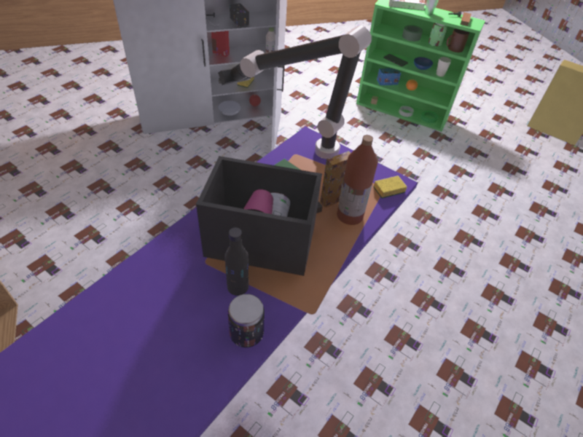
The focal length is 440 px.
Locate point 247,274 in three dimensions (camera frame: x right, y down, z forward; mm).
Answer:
(-117, 149, 1173)

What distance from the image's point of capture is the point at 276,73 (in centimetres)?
221.6

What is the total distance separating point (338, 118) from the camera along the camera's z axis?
152.2 centimetres

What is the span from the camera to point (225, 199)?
4.515ft

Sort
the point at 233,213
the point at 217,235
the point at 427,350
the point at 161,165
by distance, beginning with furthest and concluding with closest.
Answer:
the point at 161,165
the point at 427,350
the point at 217,235
the point at 233,213

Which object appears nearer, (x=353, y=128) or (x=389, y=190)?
(x=389, y=190)

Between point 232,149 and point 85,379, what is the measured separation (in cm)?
177.8

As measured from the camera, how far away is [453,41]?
8.285 ft

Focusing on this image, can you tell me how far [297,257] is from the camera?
1215mm

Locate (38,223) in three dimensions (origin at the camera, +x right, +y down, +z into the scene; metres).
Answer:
(-1.225, 0.027, 2.154)

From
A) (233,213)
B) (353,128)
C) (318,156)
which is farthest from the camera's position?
(353,128)

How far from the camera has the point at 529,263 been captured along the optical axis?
2.174 meters

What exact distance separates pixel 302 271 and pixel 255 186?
11.26 inches

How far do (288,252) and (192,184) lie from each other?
133.9 cm

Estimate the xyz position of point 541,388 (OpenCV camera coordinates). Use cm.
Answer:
(98.4, 66.9, 174.5)

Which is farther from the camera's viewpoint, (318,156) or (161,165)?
(161,165)

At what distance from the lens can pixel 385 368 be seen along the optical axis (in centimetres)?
176.3

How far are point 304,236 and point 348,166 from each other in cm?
26.7

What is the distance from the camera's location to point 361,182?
50.46 inches

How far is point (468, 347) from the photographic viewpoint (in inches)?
72.75

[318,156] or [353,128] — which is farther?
[353,128]

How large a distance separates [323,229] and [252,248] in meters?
0.276

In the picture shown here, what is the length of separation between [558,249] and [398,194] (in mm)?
1247
